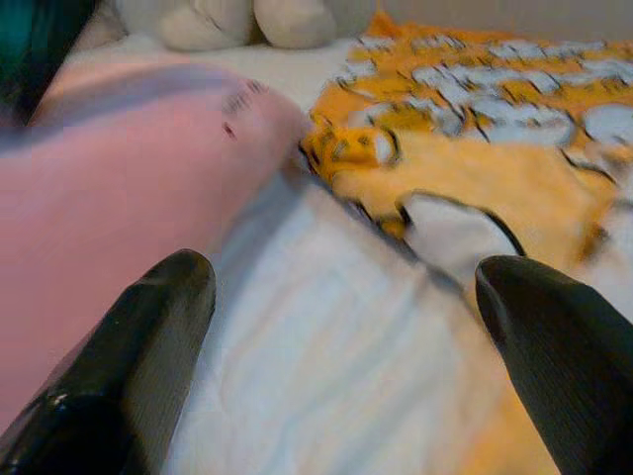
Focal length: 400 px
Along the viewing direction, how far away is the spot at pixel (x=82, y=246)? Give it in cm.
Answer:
20.0 centimetres.
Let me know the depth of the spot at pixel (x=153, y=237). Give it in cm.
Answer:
22.4 centimetres.
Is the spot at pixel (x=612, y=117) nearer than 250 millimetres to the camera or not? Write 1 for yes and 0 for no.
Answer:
0
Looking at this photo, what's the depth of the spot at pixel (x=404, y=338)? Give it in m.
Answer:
0.257 metres.
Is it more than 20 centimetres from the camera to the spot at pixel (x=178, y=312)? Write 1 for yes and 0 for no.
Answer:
0
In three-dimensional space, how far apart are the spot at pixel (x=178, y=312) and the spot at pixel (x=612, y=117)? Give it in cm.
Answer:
65.3 centimetres.
